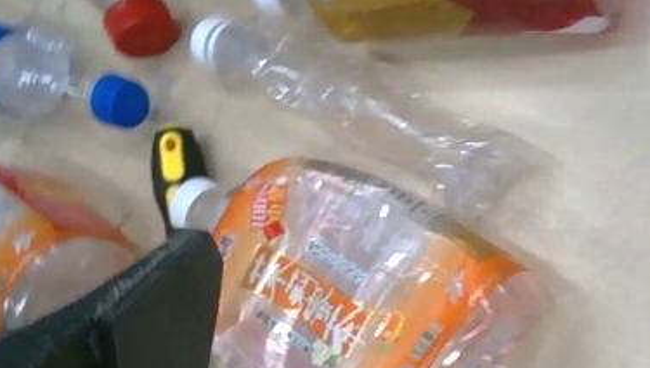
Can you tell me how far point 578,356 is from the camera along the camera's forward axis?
33.9 centimetres

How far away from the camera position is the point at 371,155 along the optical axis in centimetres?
43.6

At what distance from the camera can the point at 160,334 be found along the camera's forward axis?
11.7 centimetres

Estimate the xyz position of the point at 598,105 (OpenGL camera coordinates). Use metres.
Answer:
(0.149, 0.043, -0.398)

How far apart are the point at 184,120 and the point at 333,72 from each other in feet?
0.420

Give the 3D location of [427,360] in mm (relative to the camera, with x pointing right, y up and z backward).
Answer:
(46, -78, -327)

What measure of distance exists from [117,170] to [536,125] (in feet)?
0.955

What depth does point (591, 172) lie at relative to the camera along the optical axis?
1.257 ft

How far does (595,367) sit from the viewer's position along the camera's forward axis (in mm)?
332

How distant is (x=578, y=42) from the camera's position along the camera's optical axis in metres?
0.420

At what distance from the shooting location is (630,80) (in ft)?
1.298

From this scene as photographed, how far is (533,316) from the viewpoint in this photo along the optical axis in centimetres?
35.1

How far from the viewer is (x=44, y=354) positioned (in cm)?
9.0

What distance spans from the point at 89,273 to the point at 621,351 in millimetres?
310

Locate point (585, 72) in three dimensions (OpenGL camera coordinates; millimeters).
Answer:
(145, 62, -410)

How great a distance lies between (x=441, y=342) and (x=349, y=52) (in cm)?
19.4
